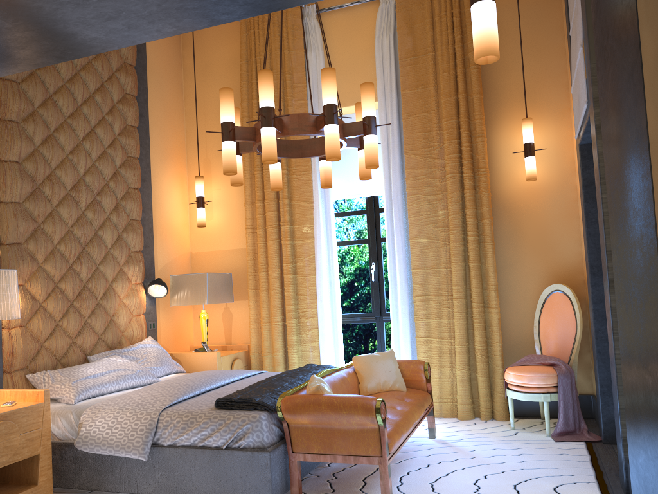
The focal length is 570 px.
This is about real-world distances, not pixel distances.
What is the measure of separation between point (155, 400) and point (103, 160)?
91.2 inches

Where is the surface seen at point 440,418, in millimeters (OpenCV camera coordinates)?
(993, 1419, 5076)

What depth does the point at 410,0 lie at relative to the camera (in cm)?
530

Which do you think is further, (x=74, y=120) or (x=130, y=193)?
(x=130, y=193)

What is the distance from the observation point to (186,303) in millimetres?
5383

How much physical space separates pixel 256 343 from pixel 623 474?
3520 mm

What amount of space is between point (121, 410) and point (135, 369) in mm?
916

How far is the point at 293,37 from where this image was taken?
5.68 metres

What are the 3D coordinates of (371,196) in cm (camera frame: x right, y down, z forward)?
(43, -63, 577)

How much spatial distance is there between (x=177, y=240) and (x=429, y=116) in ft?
9.38

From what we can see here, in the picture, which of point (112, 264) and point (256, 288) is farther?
point (256, 288)

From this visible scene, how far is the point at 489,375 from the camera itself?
494 centimetres

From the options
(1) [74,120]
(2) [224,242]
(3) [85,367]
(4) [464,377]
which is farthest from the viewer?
(2) [224,242]

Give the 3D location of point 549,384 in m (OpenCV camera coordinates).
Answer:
(1.66, 0.94, 4.29)

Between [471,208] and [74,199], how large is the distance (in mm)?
3321

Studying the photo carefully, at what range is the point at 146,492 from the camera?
11.1ft

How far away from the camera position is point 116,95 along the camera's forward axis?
5.11 m

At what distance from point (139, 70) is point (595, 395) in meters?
5.09

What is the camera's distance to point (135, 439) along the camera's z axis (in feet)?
11.0

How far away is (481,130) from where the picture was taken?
16.4 ft

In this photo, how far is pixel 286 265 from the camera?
5.59 metres

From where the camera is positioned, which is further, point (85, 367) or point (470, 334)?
point (470, 334)

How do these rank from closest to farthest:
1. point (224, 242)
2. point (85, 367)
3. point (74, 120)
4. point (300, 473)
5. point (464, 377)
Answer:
1. point (300, 473)
2. point (85, 367)
3. point (74, 120)
4. point (464, 377)
5. point (224, 242)
